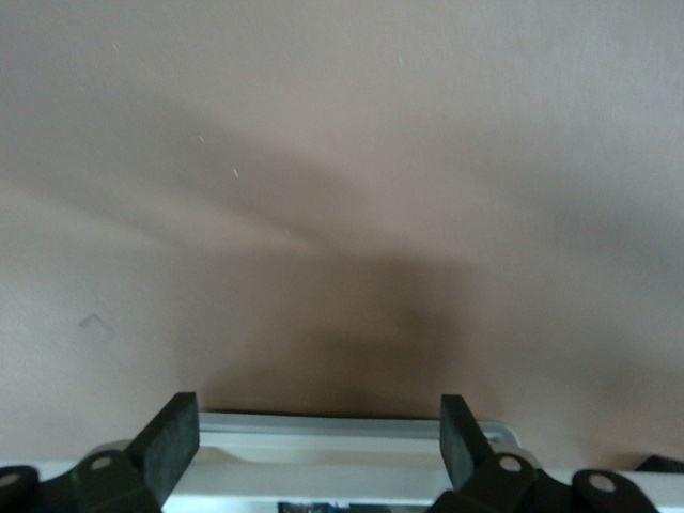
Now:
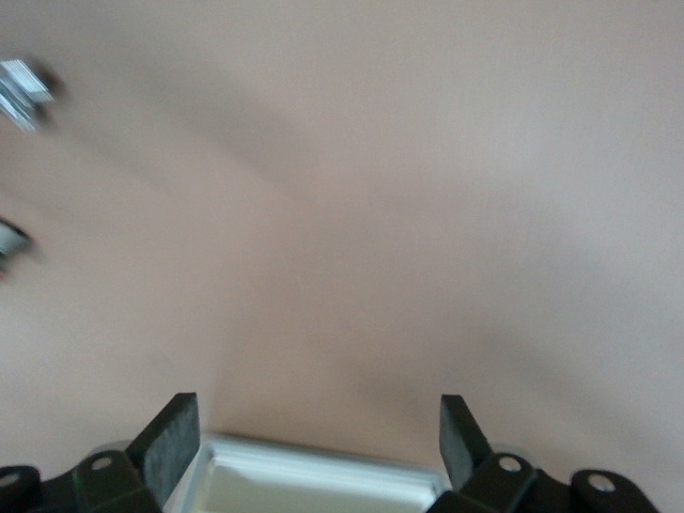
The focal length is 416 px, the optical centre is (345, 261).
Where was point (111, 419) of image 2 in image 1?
[64, 404]
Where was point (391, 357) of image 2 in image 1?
[400, 270]
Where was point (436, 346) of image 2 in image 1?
[466, 243]
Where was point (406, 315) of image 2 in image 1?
[409, 198]
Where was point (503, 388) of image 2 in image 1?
[582, 295]
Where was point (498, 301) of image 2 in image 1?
[558, 148]
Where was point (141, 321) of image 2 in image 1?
[43, 269]
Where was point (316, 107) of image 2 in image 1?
out of view
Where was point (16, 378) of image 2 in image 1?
out of view
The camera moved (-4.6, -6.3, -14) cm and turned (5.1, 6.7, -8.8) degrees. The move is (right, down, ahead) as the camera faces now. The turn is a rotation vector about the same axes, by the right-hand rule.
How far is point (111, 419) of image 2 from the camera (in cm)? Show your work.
Match in image 1: (64, 404)
Lens distortion: small
Corrected for the turn = (64, 404) rotated by (-5.1, -6.7, 8.8) degrees = (-50, 408)
Shift in x = -50 − 111 = -161 px
Pixels from centre = -50 − 345 = -395 px
Depth = (focal length × move right − pixels from centre × move ahead) ÷ shift = (416 × (-4.6) − (-395) × (-14)) ÷ (-161) = (-1913.6 − 5530) ÷ (-161) = -7443.6 ÷ (-161) = 46.2 cm
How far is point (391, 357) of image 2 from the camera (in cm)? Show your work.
Match in image 1: (400, 270)
Lens distortion: small
Corrected for the turn = (400, 270) rotated by (-5.1, -6.7, 8.8) degrees = (347, 311)
Shift in y = 311 − 357 = -46 px
Pixels from centre = 311 − 261 = 50 px
Depth = (focal length × move down − pixels from centre × move ahead) ÷ shift = (416 × (-6.3) − 50 × (-14)) ÷ (-46) = (-2620.8 − (-700)) ÷ (-46) = -1920.8 ÷ (-46) = 41.8 cm
